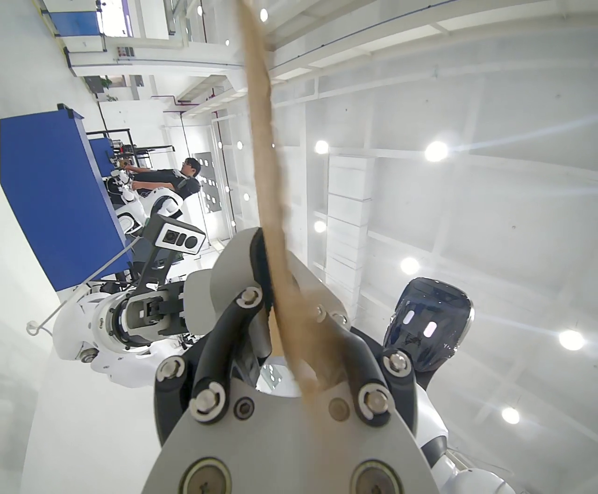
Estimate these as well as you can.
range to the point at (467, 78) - 281.3 centimetres
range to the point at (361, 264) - 561.1 centimetres
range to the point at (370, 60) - 370.6 centimetres
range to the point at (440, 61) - 298.7 centimetres
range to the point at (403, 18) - 270.1 centimetres
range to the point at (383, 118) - 402.1 centimetres
